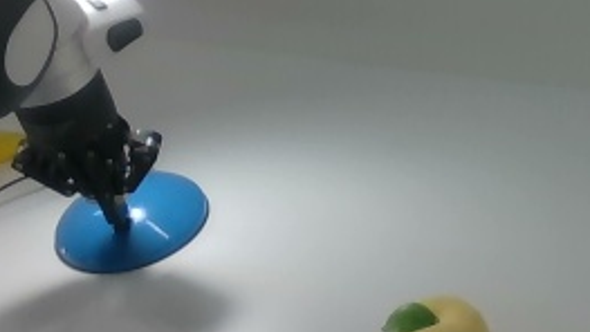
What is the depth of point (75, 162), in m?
1.15
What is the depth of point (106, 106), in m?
1.12
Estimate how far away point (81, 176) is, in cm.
116.2
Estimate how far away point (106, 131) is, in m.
1.13
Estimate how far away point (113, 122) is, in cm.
112.8
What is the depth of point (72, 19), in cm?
104.7
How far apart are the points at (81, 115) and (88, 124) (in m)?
0.01
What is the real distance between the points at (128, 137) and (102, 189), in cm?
6.6
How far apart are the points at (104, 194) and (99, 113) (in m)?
0.10
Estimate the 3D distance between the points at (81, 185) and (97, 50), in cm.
15.8
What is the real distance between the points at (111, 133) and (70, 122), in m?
0.05
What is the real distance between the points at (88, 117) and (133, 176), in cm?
8.6
